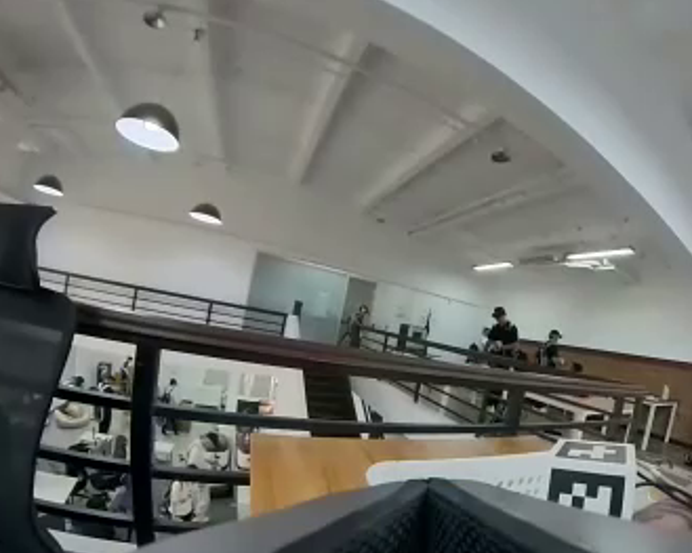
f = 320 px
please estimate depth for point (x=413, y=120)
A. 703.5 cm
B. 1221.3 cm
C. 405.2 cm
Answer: C. 405.2 cm
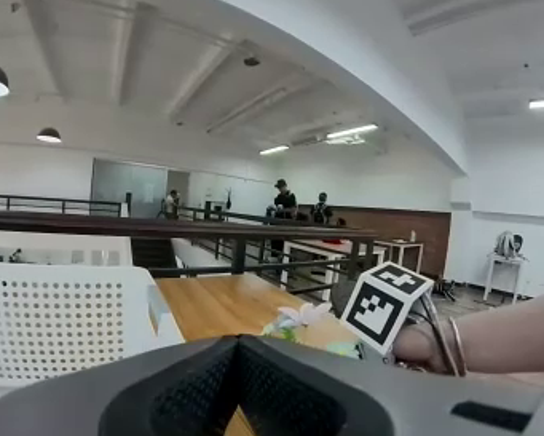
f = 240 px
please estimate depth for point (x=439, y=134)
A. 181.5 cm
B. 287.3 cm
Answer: B. 287.3 cm
